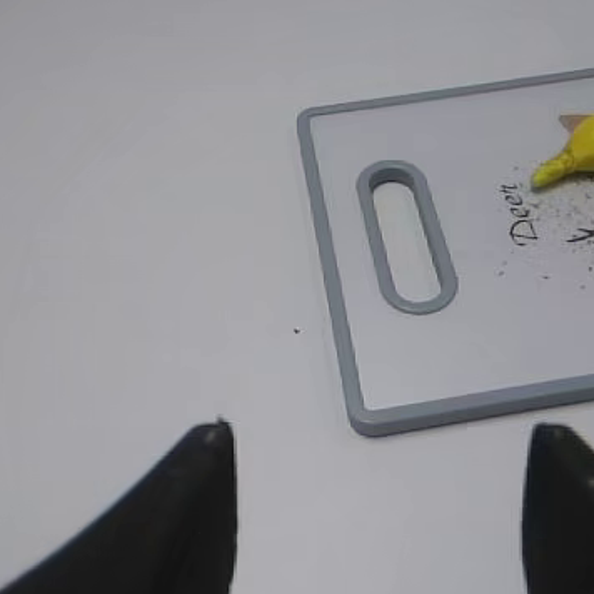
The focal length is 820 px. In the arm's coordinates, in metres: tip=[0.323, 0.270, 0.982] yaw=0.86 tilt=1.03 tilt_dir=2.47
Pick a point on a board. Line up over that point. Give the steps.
Board: at (578, 377)
Where the gripper would land: below the image
Offset right in the image ≈ 0.079 m
Offset up in the image ≈ 0.142 m
Image right, in the arm's axes = (cos(yaw), sin(yaw)) = (cos(0.86), sin(0.86)) = (0.652, 0.758)
Image up, in the arm's axes = (-sin(yaw), cos(yaw)) = (-0.758, 0.652)
Move = offset right · image right + offset up · image up = 0.079 · (0.652, 0.758) + 0.142 · (-0.758, 0.652) = (-0.056, 0.152) m
Target = tip + move = (0.323, 0.270) + (-0.056, 0.152) = (0.267, 0.422) m
Length of the move = √((-0.056)² + 0.152²) = 0.162 m
Already lined up (within 0.02 m)? 0.162 ≥ 0.02, so no
